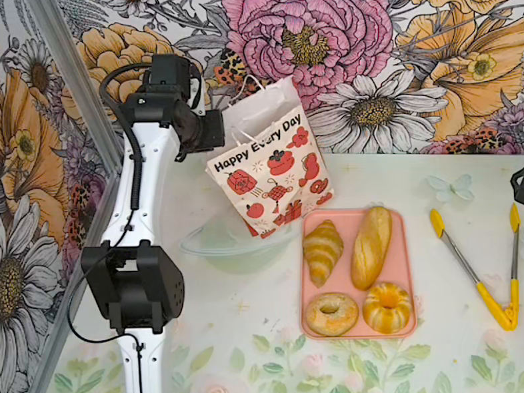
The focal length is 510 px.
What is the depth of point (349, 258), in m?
1.033
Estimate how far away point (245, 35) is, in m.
1.025
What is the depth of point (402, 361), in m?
0.919
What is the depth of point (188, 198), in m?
1.188
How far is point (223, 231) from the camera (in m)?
1.104
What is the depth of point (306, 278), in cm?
102.0
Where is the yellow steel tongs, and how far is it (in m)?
(509, 316), 0.945 m
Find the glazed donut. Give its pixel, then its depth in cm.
(327, 314), 93.4 cm
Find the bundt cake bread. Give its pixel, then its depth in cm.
(387, 307), 94.4 cm
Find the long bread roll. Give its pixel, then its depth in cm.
(374, 233), 104.3 cm
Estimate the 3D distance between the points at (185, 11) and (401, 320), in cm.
71.9
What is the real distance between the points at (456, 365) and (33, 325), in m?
0.783
